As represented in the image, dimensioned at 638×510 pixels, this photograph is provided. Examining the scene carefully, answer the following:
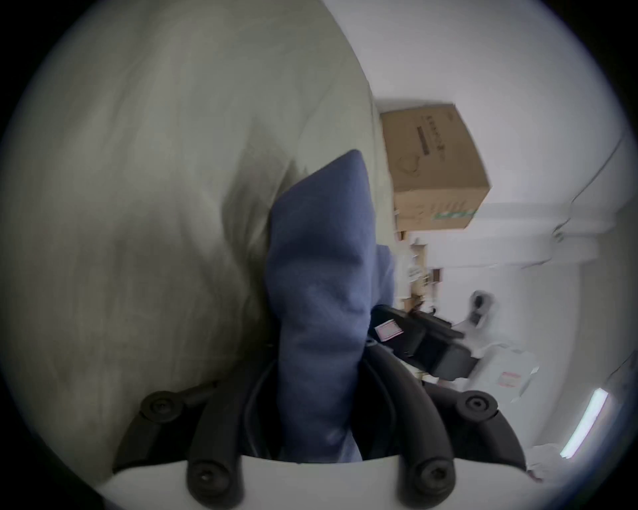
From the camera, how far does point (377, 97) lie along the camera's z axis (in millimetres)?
790

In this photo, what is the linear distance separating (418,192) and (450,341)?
0.787 metres

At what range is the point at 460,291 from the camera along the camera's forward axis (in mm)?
2223

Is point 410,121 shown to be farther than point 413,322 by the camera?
Yes

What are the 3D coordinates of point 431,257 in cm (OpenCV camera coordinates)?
(152.9, 2.2, 229.1)

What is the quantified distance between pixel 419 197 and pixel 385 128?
0.463 metres

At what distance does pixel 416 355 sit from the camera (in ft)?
0.493

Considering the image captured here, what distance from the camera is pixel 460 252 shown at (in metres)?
2.087

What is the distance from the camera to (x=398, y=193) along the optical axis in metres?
0.783

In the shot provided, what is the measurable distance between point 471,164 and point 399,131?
420 millimetres

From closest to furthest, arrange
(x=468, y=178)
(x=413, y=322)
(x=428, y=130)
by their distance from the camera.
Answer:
(x=413, y=322)
(x=468, y=178)
(x=428, y=130)

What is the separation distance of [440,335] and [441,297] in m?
2.821

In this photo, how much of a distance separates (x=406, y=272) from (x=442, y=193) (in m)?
0.411

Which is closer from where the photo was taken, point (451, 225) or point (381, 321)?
point (381, 321)

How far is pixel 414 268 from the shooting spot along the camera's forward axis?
0.878m

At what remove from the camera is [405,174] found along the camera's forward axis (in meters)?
0.774

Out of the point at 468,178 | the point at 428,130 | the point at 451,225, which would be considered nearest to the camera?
the point at 468,178

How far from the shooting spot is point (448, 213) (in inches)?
33.99

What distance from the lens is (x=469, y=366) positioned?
0.391 feet

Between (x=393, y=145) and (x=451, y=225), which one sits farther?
(x=451, y=225)

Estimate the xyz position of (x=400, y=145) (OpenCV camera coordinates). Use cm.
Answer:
(41.9, -56.9, 80.9)

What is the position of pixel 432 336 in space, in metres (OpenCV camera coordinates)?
(0.104, 0.075, 0.144)

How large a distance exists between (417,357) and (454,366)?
0.125ft
